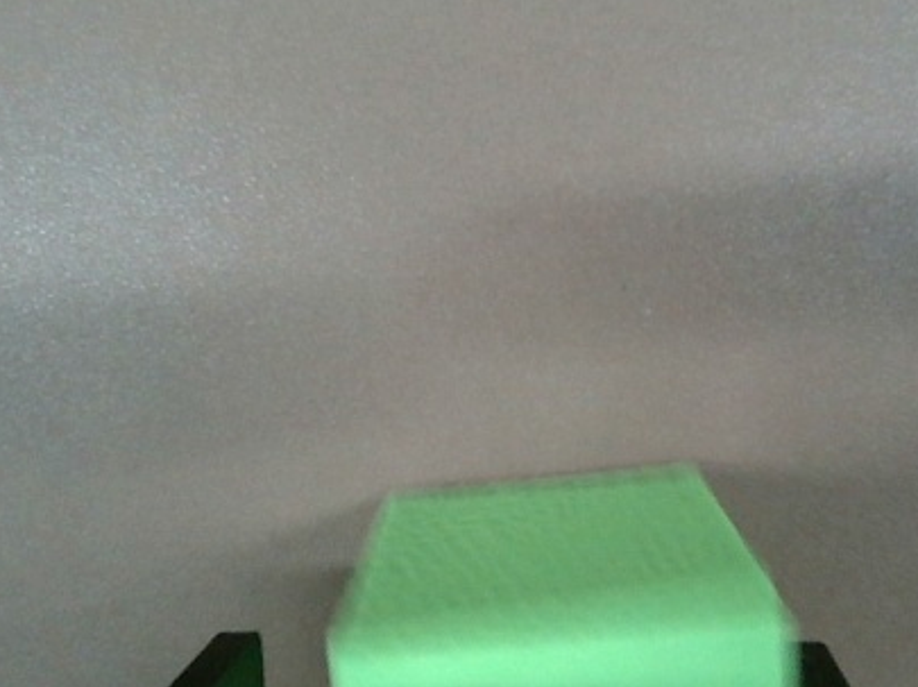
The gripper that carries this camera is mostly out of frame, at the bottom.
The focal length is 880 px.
Relative to my fingertips, how far to the side is the green block at 563,676, in inches? Return JSON. Count right as positive.
Answer:
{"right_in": 0.3}
Estimate the vertical offset, in the gripper's frame, from the end-effector axis to the green block at 563,676. [inches] Return JSON. Count down as positive.
Answer:
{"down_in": -0.9}
